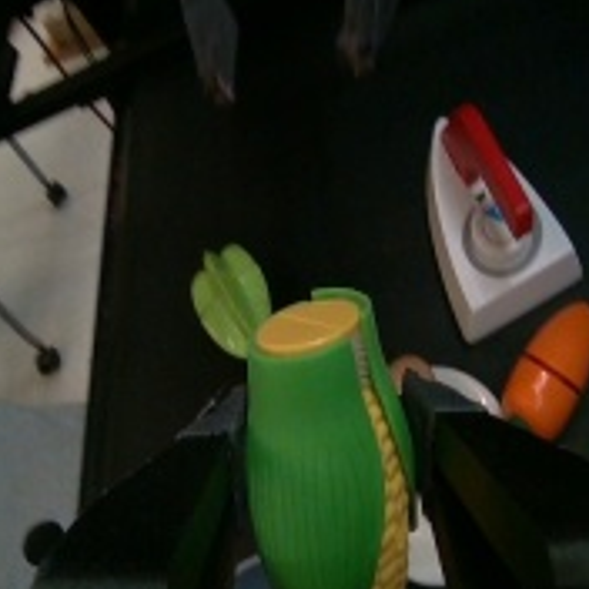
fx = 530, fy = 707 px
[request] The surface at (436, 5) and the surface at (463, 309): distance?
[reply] 23.6 cm.
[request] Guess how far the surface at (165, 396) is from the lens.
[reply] 41.3 cm.
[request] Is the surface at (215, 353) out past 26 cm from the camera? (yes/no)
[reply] Yes.
